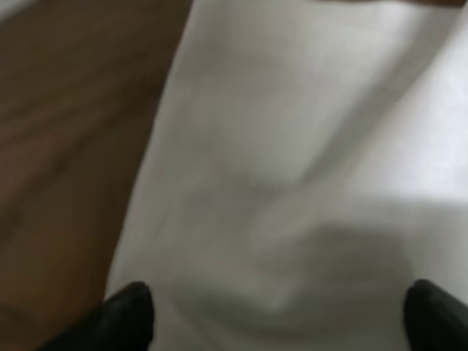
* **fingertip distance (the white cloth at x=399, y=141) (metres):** 0.05
